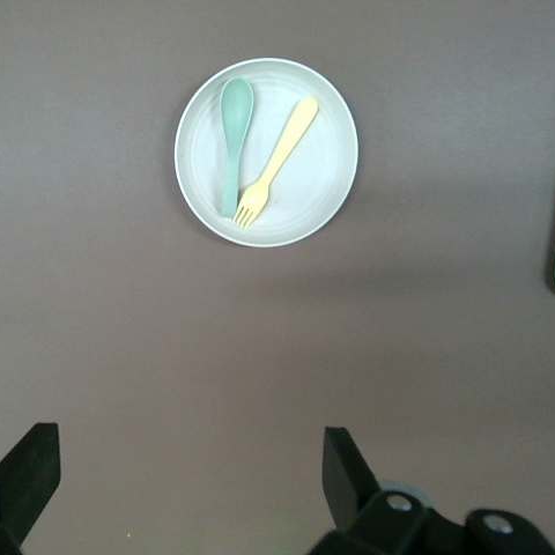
Would the plate go between two walls 0.3 m apart?
A. Yes B. No
Answer:
A.
Work out how far the fork is from the camera's viewpoint.
A. 1.087 m B. 0.510 m C. 0.745 m
Answer:
B.
Say the depth of the spoon at (236, 98).
A. 0.479 m B. 0.307 m C. 0.196 m
Answer:
A.
